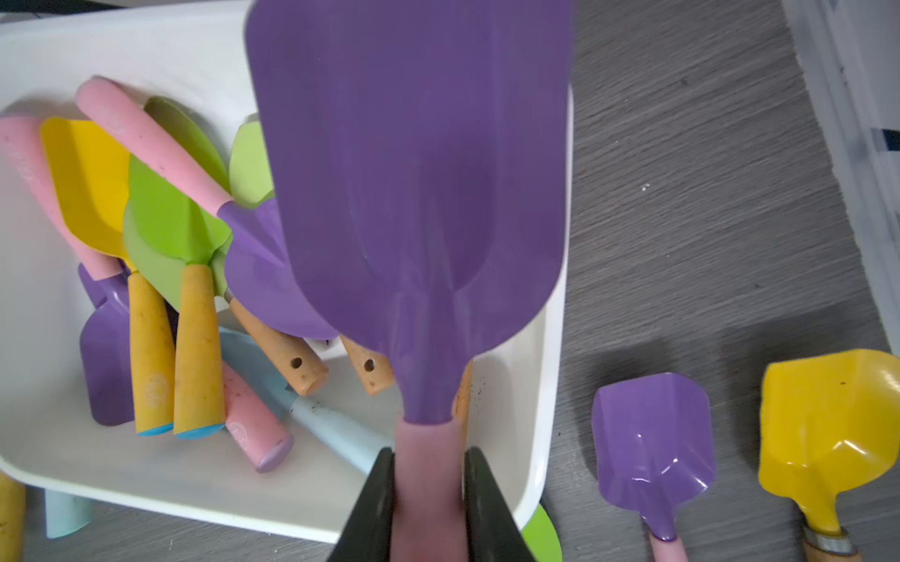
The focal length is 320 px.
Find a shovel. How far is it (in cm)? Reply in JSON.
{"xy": [258, 270], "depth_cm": 20.7}
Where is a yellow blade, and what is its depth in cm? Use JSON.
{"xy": [86, 157], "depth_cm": 20.8}
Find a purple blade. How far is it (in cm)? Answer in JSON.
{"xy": [651, 422], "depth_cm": 18.5}
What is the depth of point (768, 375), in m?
0.176
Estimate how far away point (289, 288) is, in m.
0.203
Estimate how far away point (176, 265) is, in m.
0.220
